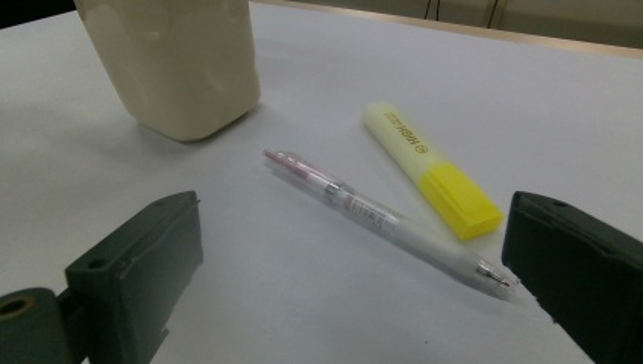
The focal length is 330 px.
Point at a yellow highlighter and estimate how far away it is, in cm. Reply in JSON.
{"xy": [467, 210], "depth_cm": 15.7}
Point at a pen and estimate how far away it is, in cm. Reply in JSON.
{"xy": [448, 255], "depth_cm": 14.7}
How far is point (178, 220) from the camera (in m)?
0.08
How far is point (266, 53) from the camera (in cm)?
34.1
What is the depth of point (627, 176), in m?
0.19
